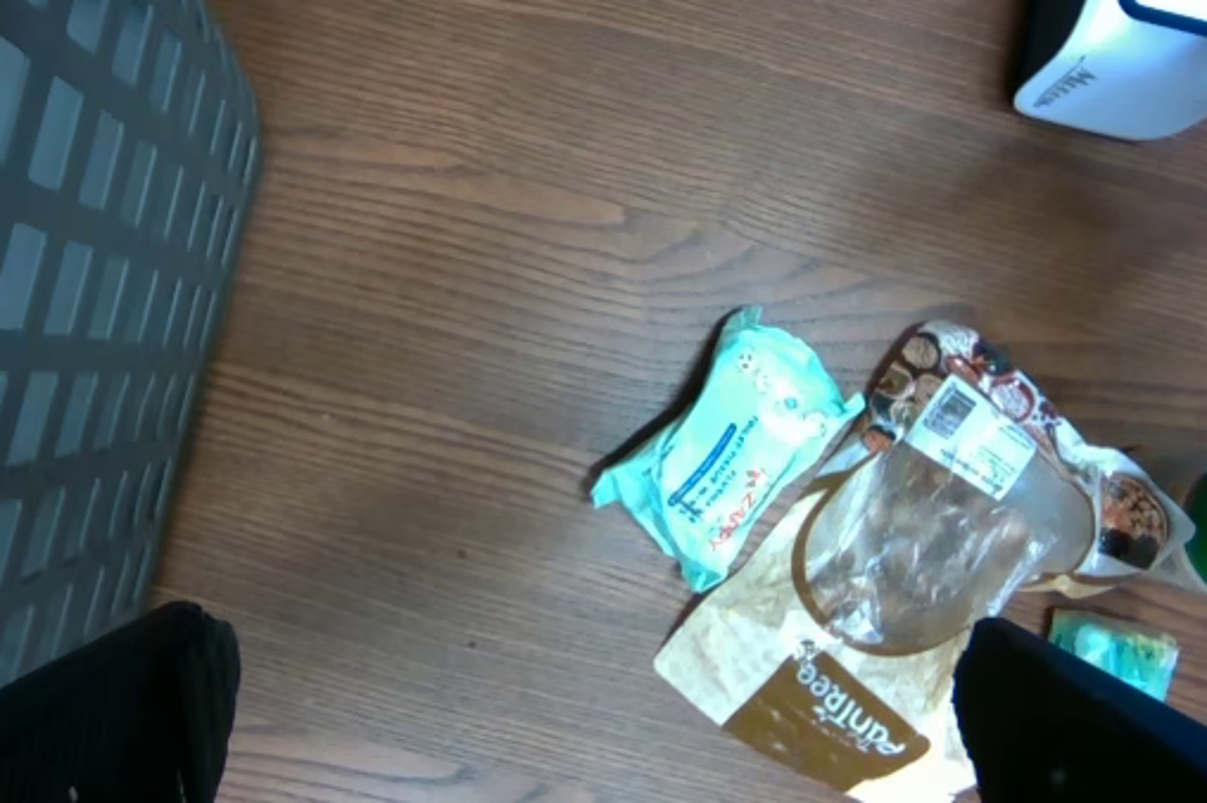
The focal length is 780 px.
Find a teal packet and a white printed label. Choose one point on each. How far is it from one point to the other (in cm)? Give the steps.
Teal packet: pixel (699, 478), depth: about 35.3 cm
White printed label: pixel (963, 433), depth: about 35.4 cm
Offset across the image: about 12.4 cm
Depth offset = 35.4 - 35.3 = 0.1 cm
Straight-line distance = sqrt(offset across the image^2 + depth offset^2) = sqrt(12.4^2 + 0.1^2) = 12.4 cm
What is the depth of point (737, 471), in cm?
35.6
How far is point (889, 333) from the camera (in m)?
0.393
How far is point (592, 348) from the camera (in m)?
0.384
